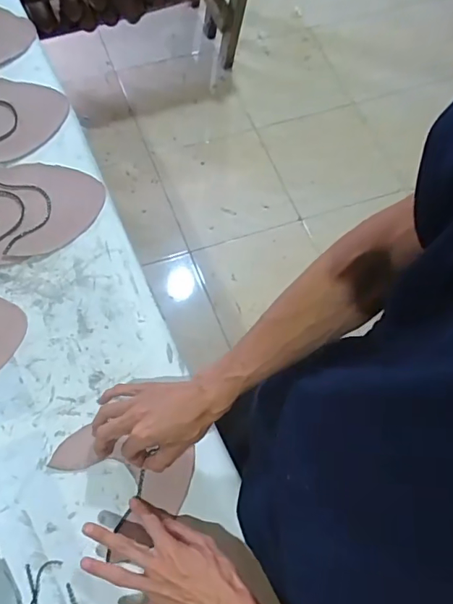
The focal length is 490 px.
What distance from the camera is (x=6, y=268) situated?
673 millimetres

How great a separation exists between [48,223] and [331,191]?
4.256ft

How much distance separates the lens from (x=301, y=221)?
1.749 meters

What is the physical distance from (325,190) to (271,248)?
0.994 feet

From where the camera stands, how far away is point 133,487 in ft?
1.944

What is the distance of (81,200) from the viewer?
0.735 metres

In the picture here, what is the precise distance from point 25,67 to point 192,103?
1.119m

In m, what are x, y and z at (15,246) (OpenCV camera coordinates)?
(-0.316, -0.082, 0.686)

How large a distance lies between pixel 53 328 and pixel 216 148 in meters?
1.324

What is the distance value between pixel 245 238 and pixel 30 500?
126.2cm

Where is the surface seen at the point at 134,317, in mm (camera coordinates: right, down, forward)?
(-136, 24, 681)

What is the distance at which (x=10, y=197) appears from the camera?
719 millimetres

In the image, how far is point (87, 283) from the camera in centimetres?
68.7

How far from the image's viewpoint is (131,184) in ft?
5.539

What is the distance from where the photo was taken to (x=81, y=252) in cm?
70.4

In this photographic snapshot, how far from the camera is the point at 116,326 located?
672 mm

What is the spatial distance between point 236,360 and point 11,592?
0.381m

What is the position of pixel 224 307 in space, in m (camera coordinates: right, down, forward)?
(-0.020, 0.024, 1.569)
